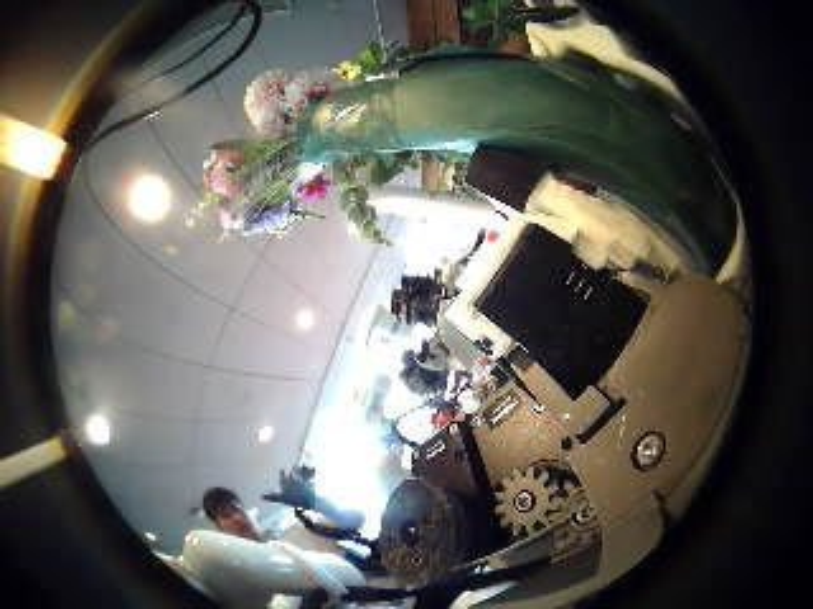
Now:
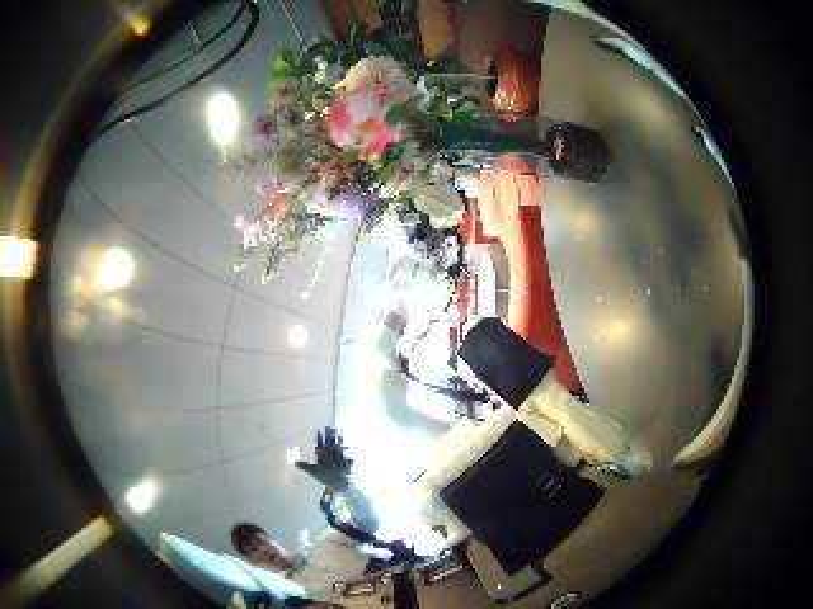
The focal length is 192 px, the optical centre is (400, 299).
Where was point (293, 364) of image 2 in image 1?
[292, 345]
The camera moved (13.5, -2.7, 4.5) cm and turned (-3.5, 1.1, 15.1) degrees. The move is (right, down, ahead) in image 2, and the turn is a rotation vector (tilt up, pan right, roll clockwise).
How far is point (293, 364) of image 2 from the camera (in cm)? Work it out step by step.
Match in image 1: (292, 345)
Lens distortion: too large to triangulate
Depth ≈ 217.9 cm
